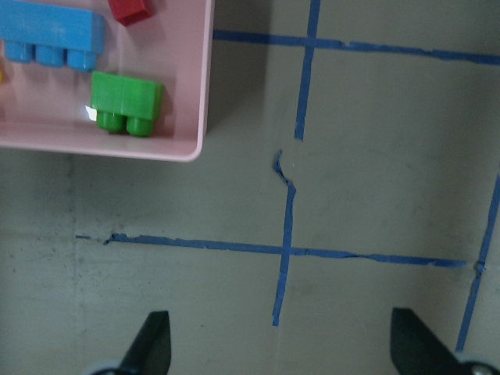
How big is the sideways gap from the hand to the red block at (x=126, y=15), and which way?
(a) 13.4cm to the left (b) 13.4cm to the right
Answer: (a)
So how far away from us is the red block at (x=126, y=15) in this picture?
(a) 21.1cm (b) 12.7cm (c) 35.0cm
Answer: (c)
Which way must you shift to be aligned with the green block at (x=122, y=99): left or right?
(a) right (b) left
Answer: (b)
What's the forward offset of the green block at (x=122, y=99) from the fingertips along the tool axis?
(a) 31.1cm (b) 21.8cm (c) 44.4cm
Answer: (b)
In the gripper's frame, where vertically is the blue brick compared with the gripper's line of pointing?
(a) 18.3cm down (b) 18.3cm up
Answer: (b)
How far should the hand move laterally to line up with the blue brick?
(a) 20.5cm to the right (b) 20.5cm to the left
Answer: (b)
